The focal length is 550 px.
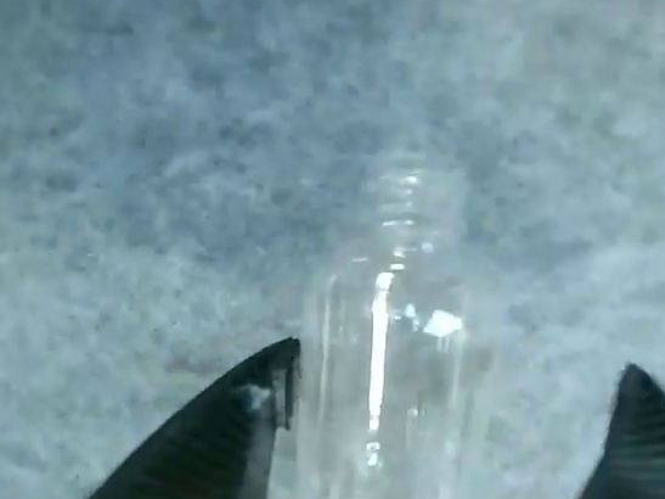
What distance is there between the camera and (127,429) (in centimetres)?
15.2

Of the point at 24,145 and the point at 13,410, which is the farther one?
the point at 13,410

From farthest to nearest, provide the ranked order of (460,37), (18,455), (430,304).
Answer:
1. (18,455)
2. (430,304)
3. (460,37)

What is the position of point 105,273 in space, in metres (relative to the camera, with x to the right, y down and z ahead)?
(-0.055, 0.006, 0.135)

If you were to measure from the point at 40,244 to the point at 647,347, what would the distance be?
15.1 cm

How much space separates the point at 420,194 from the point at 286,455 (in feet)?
0.254

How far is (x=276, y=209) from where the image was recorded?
12.7 centimetres

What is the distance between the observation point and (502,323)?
13.5 centimetres

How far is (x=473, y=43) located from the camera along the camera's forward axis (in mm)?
111

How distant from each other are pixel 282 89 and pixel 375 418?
0.272 ft

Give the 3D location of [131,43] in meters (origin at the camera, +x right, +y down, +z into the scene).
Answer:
(-0.041, -0.042, 0.115)

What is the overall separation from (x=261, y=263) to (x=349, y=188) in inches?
1.11

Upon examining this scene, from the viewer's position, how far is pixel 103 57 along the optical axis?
0.116 m

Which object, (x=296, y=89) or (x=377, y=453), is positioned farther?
(x=377, y=453)

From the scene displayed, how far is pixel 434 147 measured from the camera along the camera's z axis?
0.119 m

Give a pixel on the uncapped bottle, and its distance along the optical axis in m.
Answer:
(395,292), 0.133 m

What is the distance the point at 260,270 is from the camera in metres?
0.133

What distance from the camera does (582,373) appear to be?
0.140 m
